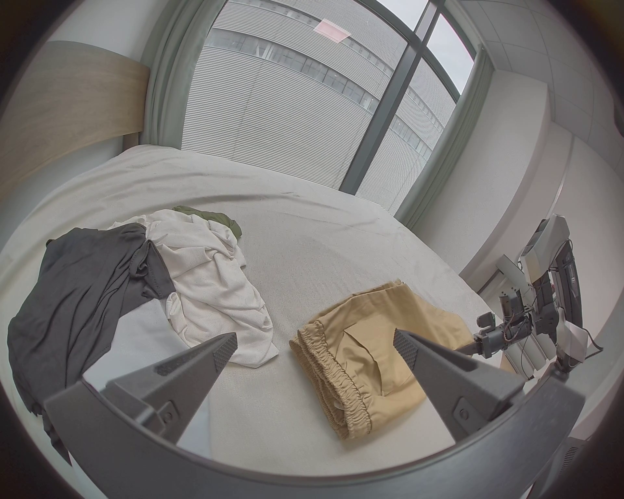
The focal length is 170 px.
**Say the depth of pixel <371, 158>. Answer in metres. Just the number.**
1.223

**Say the depth of pixel <297, 213>. Answer in metres. Just the number.**
0.577

**Say the depth of pixel <439, 271>. Answer in metres. Just the number.**
0.734

**Say the depth of pixel <232, 316>. Answer in metres. Just the number.**
0.198

**Say the depth of pixel <403, 157>. Answer in metres. Just the number.**
1.325

**Say the depth of pixel <299, 182>. Answer in metres. Just the number.**
1.011

**So is pixel <327, 359> further from the camera than 0.08 m, would you say?**
yes

